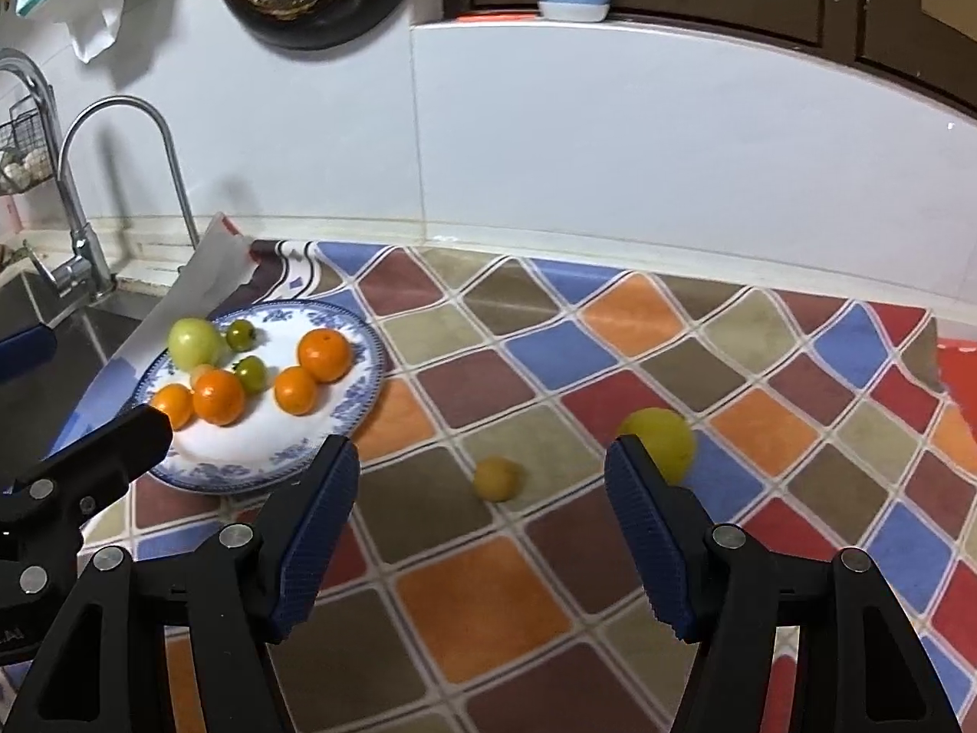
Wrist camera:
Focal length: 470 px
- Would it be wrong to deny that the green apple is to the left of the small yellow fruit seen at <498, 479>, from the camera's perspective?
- yes
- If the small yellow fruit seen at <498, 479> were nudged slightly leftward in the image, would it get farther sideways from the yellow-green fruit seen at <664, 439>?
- yes
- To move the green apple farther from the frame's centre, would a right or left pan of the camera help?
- right
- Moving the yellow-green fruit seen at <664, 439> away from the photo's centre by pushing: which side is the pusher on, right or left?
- left
